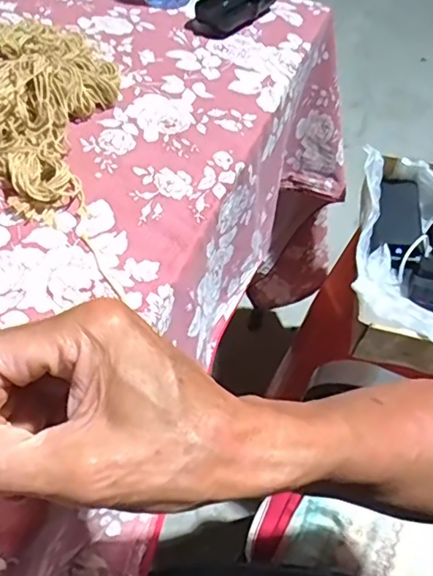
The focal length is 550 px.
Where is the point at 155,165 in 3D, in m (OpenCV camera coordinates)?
(-0.053, -0.106, 0.476)

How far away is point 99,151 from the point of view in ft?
1.593

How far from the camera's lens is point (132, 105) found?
0.530m

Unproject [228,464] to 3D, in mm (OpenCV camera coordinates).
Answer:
(5, 71, 223)

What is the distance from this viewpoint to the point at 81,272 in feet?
1.335

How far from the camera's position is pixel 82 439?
203 mm

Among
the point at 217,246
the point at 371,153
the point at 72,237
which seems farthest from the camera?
the point at 371,153

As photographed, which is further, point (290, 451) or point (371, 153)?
point (371, 153)

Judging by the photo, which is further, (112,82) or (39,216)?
(112,82)

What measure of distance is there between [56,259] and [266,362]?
940 millimetres

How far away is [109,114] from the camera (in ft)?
1.703

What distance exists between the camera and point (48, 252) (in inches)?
16.43

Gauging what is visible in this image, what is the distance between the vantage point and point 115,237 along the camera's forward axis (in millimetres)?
428

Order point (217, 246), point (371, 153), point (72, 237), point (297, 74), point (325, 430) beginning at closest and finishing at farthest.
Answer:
point (325, 430)
point (72, 237)
point (217, 246)
point (297, 74)
point (371, 153)

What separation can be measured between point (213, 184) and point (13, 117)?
17.9 cm

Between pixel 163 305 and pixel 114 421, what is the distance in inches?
7.66

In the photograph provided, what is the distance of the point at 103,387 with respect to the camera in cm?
21.0

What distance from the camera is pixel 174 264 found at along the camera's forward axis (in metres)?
0.415

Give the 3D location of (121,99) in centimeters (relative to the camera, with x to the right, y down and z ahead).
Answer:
(-9.2, -18.3, 53.1)

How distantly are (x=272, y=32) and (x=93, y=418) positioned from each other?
55.6 centimetres

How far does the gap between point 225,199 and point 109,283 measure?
0.131 m

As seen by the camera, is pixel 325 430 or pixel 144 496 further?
pixel 325 430
